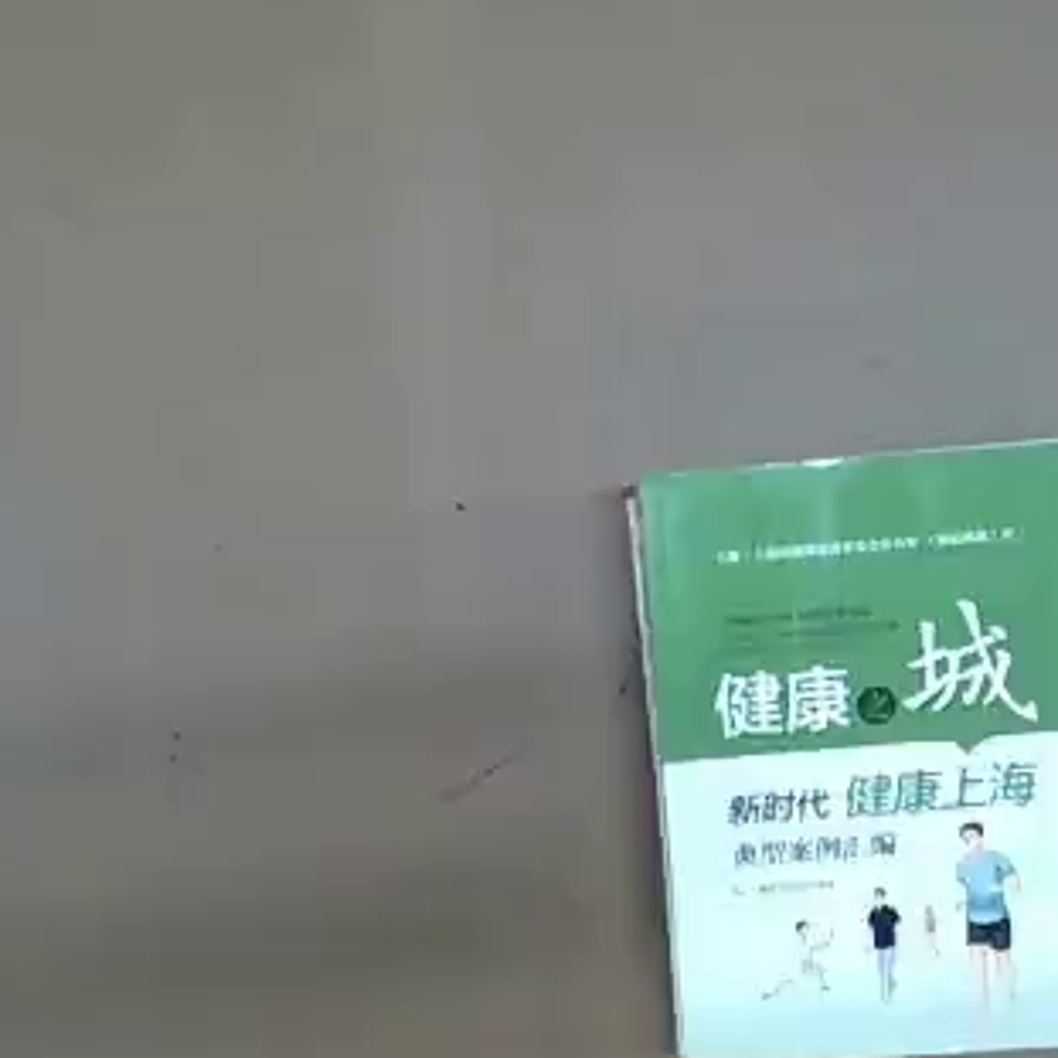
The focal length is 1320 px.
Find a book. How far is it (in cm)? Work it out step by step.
Position in the image: (865, 624)
Opposite edges: (858, 461), (893, 1055)
Size in the image = sqrt((893 - 858)**2 + (1055 - 461)**2) = 595 px
Real size ~ 23.7 cm
Depth = focal length * real size / size in the image = 1320 * 23.7 / 595 = 52.6 cm
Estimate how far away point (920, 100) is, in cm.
53.5
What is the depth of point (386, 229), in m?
0.539
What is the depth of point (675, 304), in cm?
54.2
